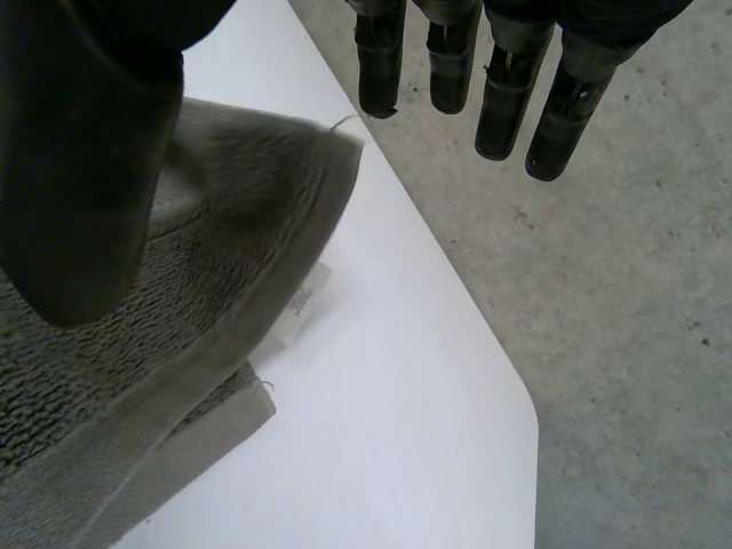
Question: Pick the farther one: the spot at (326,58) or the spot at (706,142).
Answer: spot at (326,58)

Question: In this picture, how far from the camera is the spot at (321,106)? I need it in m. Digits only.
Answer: 0.498

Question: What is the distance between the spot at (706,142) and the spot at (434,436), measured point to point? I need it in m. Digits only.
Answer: 0.419

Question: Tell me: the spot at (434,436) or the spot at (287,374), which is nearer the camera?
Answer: spot at (287,374)

